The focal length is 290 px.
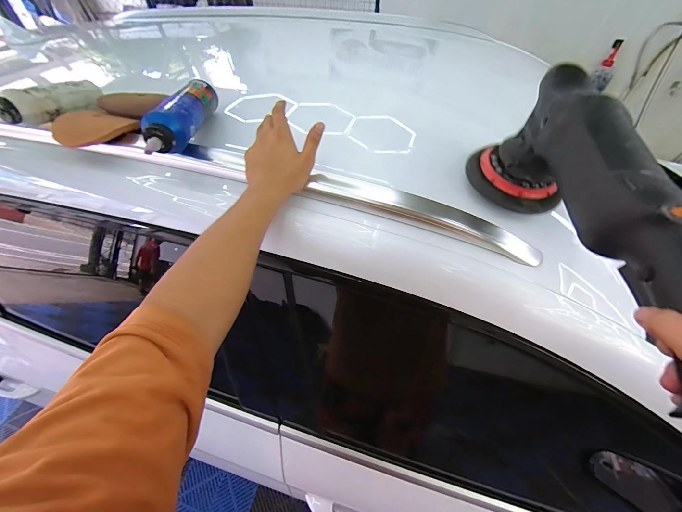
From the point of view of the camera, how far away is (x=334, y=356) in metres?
0.880

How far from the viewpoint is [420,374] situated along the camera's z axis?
31.53 inches

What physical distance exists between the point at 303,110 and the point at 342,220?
172.8 cm

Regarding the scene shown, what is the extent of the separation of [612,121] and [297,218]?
1.284ft

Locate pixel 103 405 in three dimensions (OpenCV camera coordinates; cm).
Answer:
(-16.2, 10.2, 20.0)

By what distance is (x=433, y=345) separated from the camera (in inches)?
31.89

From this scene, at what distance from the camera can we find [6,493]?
0.510 ft

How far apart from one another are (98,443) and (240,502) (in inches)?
64.07

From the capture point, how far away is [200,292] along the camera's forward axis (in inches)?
11.81

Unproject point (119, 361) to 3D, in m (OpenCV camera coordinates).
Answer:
(-0.176, 0.084, 0.232)

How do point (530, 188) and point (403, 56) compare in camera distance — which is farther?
point (403, 56)

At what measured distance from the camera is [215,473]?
4.792ft

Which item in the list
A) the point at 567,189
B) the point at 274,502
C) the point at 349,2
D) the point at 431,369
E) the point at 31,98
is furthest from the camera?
the point at 349,2

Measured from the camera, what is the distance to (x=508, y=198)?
0.447m

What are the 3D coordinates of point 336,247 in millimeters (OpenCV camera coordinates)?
(-7, -15, 483)

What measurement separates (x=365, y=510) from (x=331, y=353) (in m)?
0.382

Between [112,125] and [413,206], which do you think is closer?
[112,125]

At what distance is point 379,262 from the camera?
50.9 cm

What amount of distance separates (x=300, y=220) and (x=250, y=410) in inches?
19.06

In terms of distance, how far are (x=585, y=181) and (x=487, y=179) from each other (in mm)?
154

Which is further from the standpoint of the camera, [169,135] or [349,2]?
[349,2]

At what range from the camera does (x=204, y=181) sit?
500mm

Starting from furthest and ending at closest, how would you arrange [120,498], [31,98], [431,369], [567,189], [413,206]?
[413,206], [431,369], [31,98], [567,189], [120,498]
